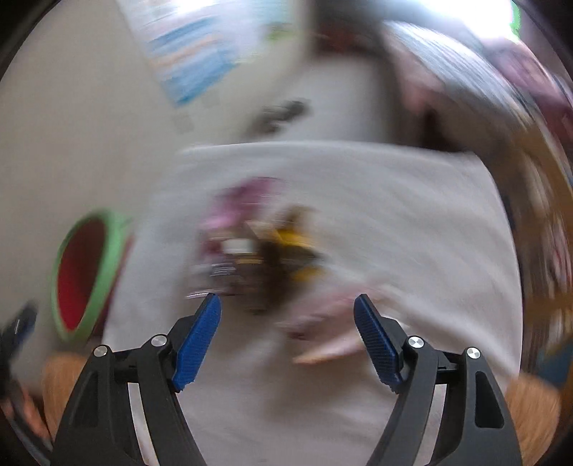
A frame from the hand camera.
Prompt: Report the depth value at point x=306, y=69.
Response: Around 56.7 inches

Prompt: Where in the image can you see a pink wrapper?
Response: x=244, y=208

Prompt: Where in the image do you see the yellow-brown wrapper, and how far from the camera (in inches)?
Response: x=290, y=251, 7.2 inches

